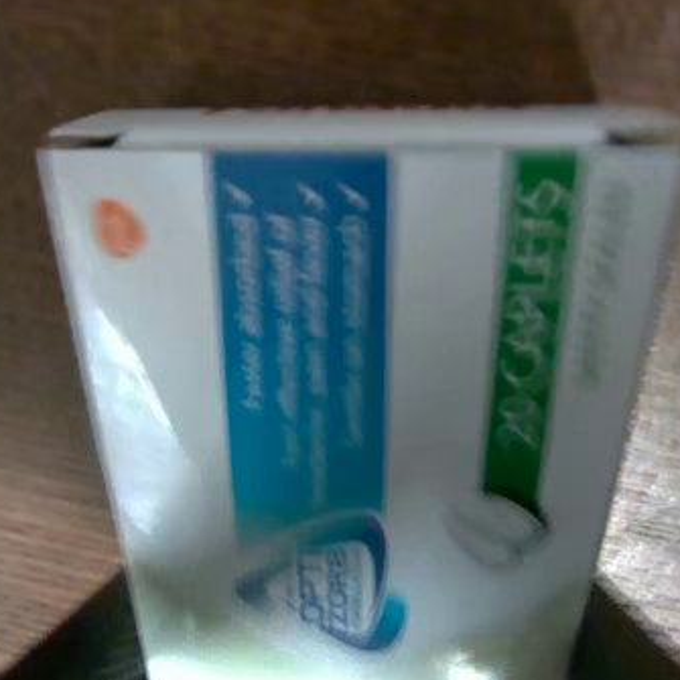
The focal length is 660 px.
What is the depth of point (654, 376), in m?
0.082
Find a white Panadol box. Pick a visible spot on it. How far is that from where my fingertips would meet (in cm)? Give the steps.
Where the fingertips would meet: at (321, 584), depth ~ 9.5 cm
White Panadol box: at (362, 277), depth ~ 5.0 cm
Ahead = object depth - fingertip depth = 5.0 - 9.5 = -4.5 cm
Right of the fingertips ~ 0.3 cm
Down from the fingertips ~ -4.0 cm
Total distance = sqrt(ahead**2 + right**2 + down**2) = sqrt((-4.5)**2 + 0.3**2 + (-4.0)**2) = 6.0 cm
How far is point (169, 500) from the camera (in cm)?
6.0
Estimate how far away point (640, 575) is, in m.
0.095
